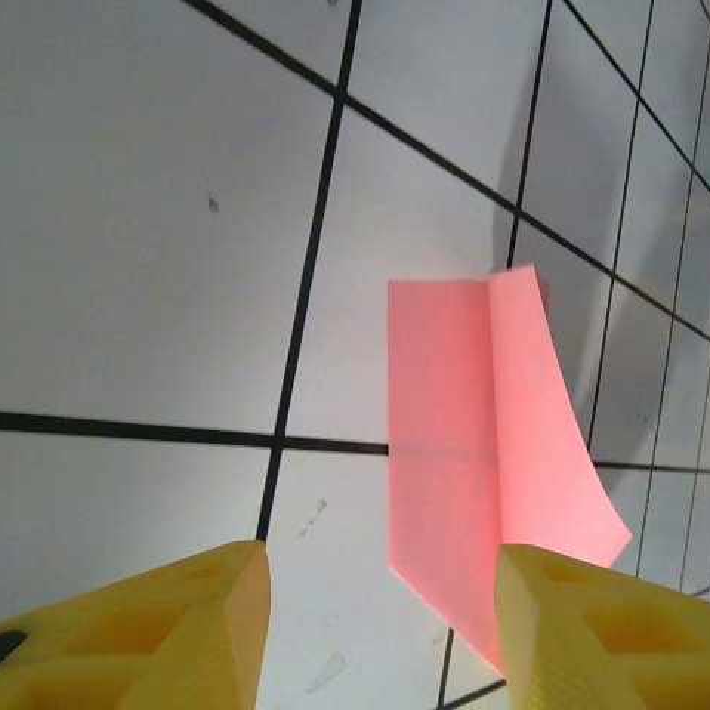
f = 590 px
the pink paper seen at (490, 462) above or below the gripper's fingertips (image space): above
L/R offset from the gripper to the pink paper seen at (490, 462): right 1.8 inches
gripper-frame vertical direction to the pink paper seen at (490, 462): down
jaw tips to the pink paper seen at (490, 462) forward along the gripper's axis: 4.8 inches
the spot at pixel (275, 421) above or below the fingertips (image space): above
